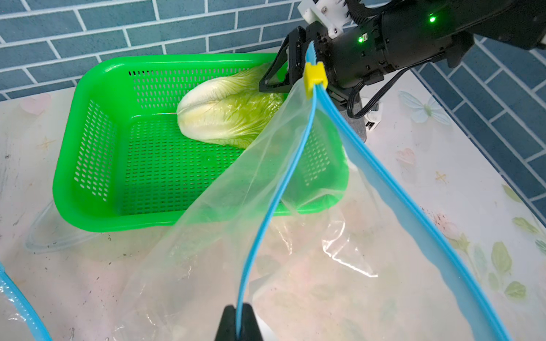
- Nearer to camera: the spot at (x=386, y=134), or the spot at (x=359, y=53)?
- The spot at (x=359, y=53) is closer to the camera.
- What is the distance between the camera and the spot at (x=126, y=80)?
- Roughly 36.8 cm.
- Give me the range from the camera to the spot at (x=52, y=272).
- The camera is 29.7 cm from the spot at (x=52, y=272).
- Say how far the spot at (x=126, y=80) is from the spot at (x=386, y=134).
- Somewhere around 48.7 cm.
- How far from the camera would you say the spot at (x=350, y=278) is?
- It's about 38.2 cm away.
